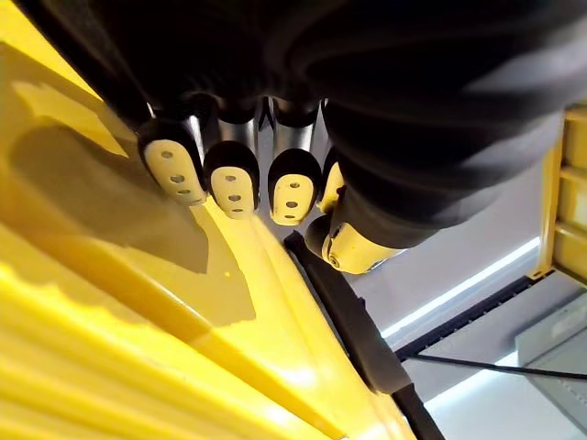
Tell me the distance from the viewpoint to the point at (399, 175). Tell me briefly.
Roughly 2.4 in.
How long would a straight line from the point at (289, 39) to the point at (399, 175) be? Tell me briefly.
approx 1.4 in
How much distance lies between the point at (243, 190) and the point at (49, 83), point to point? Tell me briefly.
My estimate is 3.2 in.
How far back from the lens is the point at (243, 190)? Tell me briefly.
It's roughly 4.6 in from the lens.
